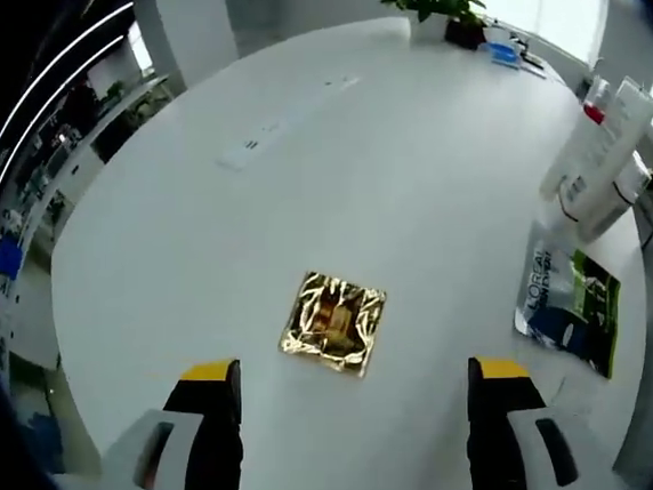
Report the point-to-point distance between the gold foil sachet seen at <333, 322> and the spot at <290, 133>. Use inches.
9.5

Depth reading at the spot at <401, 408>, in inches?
4.9

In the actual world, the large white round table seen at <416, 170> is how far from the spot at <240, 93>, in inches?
16.5

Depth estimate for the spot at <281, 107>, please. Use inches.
13.1

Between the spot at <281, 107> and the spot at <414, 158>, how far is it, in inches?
9.1

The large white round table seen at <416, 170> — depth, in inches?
8.8

